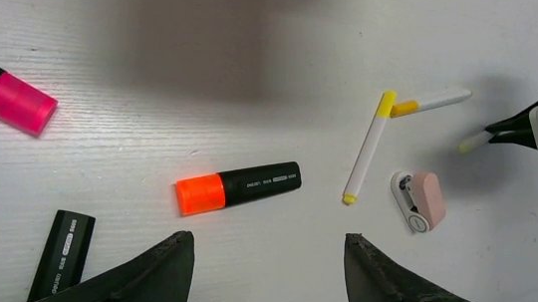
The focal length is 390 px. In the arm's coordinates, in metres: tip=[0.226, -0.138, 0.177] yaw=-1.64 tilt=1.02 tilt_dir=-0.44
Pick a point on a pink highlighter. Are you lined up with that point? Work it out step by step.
Pink highlighter: pixel (11, 97)
Where the gripper would land if lowered straight down: (163, 225)
Offset right in the image ~ -0.097 m
Offset up in the image ~ 0.080 m
Image right, in the arm's axes = (cos(yaw), sin(yaw)) = (cos(-1.64), sin(-1.64)) = (-0.069, -0.998)
Image up, in the arm's axes = (-sin(yaw), cos(yaw)) = (0.998, -0.069)
Move = offset right * image right + offset up * image up = -0.097 * (-0.069, -0.998) + 0.080 * (0.998, -0.069) = (0.087, 0.091) m
Target = tip + move = (0.226, -0.138) + (0.087, 0.091) = (0.313, -0.047) m
Distance to move = sqrt(0.087**2 + 0.091**2) = 0.126 m
Lined up (within 0.02 m)? 0.126 >= 0.02, so no
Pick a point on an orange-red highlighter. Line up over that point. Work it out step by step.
Orange-red highlighter: pixel (238, 185)
Where the gripper would land if lowered straight down: (163, 225)
Offset right in the image ~ 0.053 m
Offset up in the image ~ 0.031 m
Image right, in the arm's axes = (cos(yaw), sin(yaw)) = (cos(-1.64), sin(-1.64)) = (-0.069, -0.998)
Image up, in the arm's axes = (-sin(yaw), cos(yaw)) = (0.998, -0.069)
Move = offset right * image right + offset up * image up = 0.053 * (-0.069, -0.998) + 0.031 * (0.998, -0.069) = (0.027, -0.055) m
Target = tip + move = (0.226, -0.138) + (0.027, -0.055) = (0.253, -0.193) m
Distance to move = sqrt(0.027**2 + (-0.055)**2) = 0.061 m
Lined up before the move (within 0.02 m)? 0.061 >= 0.02, so no
